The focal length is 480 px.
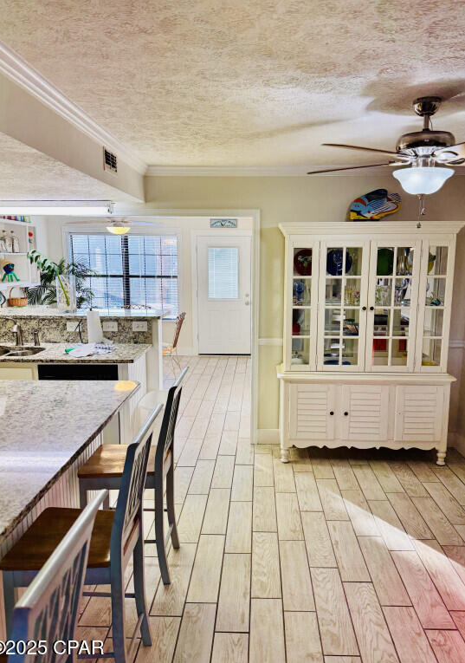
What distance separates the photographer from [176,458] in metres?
4.00

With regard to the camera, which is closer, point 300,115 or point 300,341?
point 300,115

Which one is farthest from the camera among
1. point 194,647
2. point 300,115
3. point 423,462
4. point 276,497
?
point 423,462

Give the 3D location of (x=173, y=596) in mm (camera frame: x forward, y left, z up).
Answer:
(2346, 289, -1302)

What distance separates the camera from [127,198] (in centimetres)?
379

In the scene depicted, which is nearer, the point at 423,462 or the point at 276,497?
the point at 276,497

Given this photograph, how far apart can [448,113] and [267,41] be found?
1.36m

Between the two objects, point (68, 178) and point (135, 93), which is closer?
point (135, 93)

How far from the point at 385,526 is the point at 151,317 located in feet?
7.98

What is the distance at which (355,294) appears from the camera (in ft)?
12.8

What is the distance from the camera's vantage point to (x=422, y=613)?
7.38 ft

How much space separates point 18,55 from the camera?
172 centimetres

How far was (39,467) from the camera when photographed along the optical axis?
5.26 ft

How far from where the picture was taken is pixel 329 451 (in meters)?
4.20

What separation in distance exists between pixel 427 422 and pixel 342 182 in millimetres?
2086

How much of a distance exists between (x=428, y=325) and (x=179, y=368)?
410 centimetres

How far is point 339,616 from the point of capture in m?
2.22

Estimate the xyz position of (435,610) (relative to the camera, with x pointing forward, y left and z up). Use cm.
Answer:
(227, -96, -132)

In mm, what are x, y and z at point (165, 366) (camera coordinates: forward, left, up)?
(7387, 1032, -536)

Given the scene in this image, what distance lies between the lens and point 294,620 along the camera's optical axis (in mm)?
2204

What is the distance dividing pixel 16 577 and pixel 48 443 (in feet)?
1.56

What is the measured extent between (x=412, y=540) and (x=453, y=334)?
199cm

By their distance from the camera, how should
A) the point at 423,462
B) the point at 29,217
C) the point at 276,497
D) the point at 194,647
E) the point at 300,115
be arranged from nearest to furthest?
the point at 194,647 < the point at 300,115 < the point at 276,497 < the point at 423,462 < the point at 29,217
